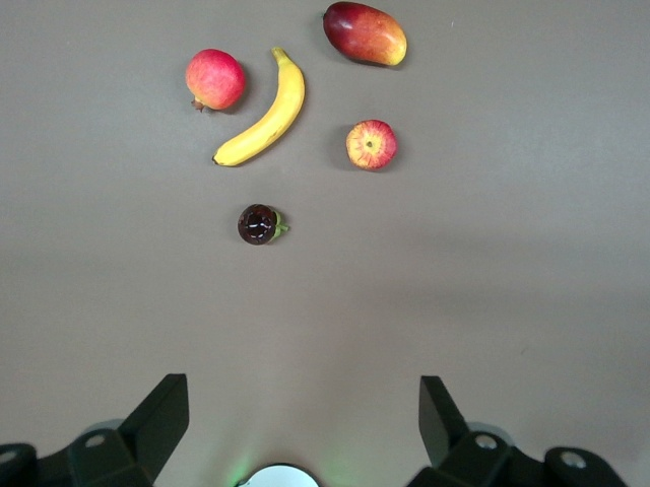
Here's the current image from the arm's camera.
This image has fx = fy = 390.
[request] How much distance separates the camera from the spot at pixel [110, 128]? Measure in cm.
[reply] 61.0 centimetres.
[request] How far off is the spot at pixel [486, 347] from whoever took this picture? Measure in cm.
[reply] 66.0 centimetres.
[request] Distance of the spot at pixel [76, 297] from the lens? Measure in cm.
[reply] 66.5 centimetres.
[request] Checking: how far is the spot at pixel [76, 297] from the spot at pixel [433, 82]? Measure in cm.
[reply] 67.8 centimetres.
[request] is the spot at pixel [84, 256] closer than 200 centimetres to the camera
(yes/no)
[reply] Yes.
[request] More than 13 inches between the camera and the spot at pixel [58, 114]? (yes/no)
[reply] Yes.
